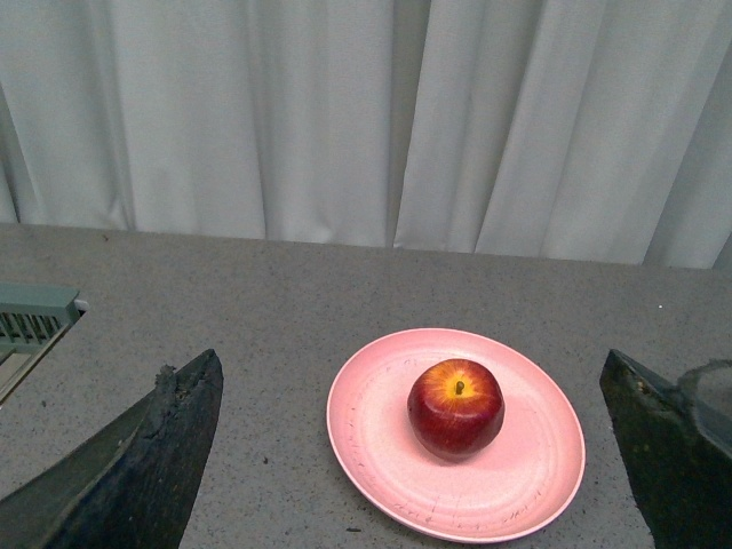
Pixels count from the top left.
<question>how far away is the plate from the camera in this shot
Give it in cm.</question>
<answer>The depth is 37.9 cm.</answer>
<question>How far does the camera sit from the apple in cm?</question>
<answer>The apple sits about 36.2 cm away.</answer>
<question>Is the plate's width bigger than 13 cm? Write 1 for yes and 0 for no.</question>
<answer>1</answer>
<question>How wide does the hand have to open to take the apple in cm?</question>
<answer>My estimate is 7.8 cm.</answer>
